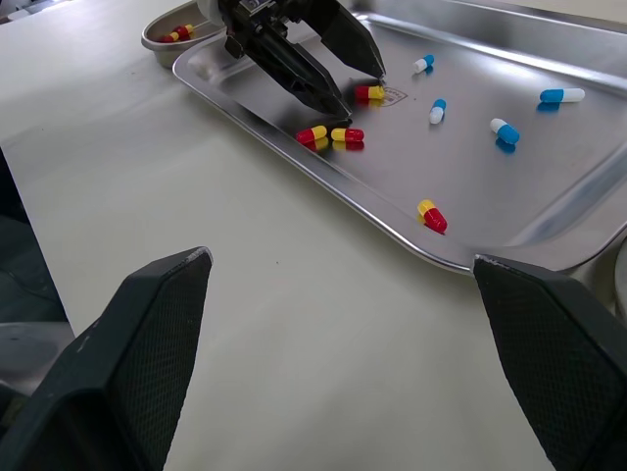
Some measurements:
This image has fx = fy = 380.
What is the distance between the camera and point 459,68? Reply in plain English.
27.1cm or so.
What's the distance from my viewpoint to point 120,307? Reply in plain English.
Point 120,307 sits about 6.5cm away.
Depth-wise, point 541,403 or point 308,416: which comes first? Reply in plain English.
Going with point 541,403.
